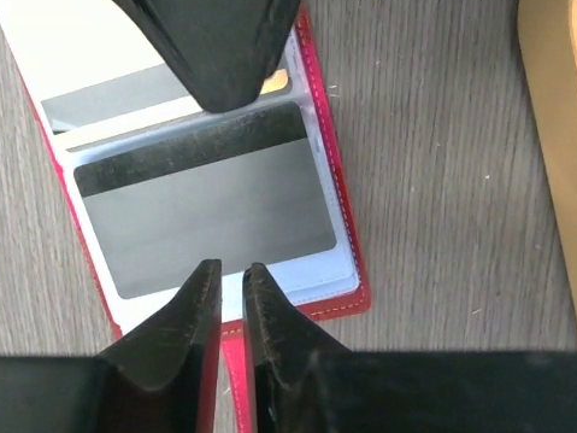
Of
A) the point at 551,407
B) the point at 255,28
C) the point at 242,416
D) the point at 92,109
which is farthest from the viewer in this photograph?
the point at 242,416

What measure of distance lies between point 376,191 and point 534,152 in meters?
0.06

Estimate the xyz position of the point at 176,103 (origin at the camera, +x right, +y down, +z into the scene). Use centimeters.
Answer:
(-3.8, -3.9, 17.4)

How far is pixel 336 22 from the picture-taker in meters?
0.18

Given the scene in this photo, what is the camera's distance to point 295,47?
171 mm

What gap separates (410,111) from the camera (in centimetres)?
18.5

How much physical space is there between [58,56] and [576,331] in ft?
0.70

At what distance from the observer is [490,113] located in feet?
0.60

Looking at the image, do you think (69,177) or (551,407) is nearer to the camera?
(551,407)

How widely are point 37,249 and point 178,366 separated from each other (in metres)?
0.15

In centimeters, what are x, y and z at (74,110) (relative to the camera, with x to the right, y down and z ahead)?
(-7.5, -3.7, 17.5)

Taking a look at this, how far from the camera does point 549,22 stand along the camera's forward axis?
0.476 ft

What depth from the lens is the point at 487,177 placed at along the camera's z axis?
19.1cm

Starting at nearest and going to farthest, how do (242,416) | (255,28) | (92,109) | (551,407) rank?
(551,407) → (255,28) → (92,109) → (242,416)

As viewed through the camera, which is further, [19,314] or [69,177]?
[19,314]

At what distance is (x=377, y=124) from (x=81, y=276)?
13.0 cm

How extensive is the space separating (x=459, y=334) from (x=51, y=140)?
0.17 m

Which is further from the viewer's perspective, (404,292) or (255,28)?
(404,292)

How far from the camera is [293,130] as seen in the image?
17.7cm

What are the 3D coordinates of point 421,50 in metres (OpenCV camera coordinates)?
(0.044, -0.056, 0.179)

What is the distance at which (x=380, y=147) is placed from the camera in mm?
188

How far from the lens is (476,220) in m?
0.20

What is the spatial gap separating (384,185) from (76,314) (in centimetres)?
13.5
